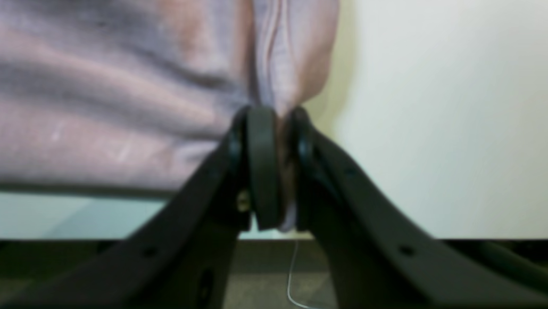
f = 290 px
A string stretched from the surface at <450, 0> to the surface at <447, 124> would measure 2 inches.
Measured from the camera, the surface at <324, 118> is 5 inches away.
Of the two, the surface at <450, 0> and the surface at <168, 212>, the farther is the surface at <450, 0>.
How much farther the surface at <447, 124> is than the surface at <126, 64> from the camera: 1 inch.
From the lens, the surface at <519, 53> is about 5 inches away.
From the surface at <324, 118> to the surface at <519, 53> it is 4 inches.
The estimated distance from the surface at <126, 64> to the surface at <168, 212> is 3 inches.
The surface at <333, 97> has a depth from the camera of 5 inches.
